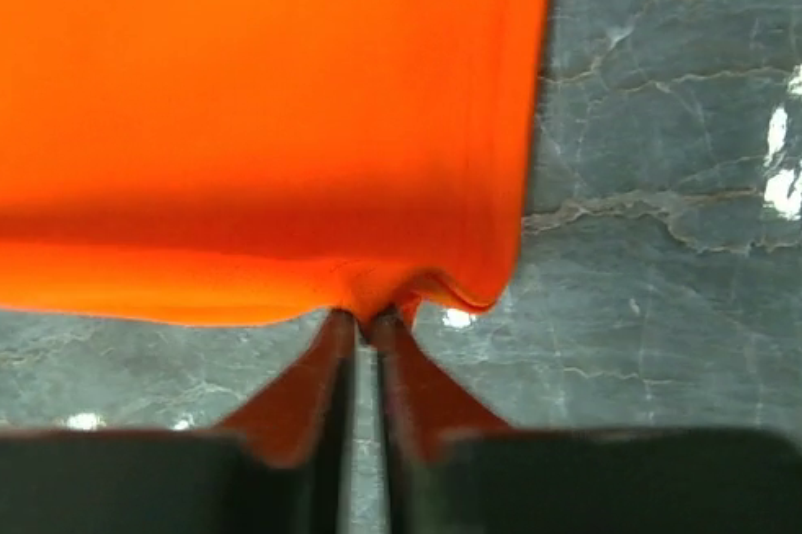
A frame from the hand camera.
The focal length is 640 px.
Question: Fingertips: closer than 4.7 centimetres to the orange t-shirt at <187, 74>?
Answer: No.

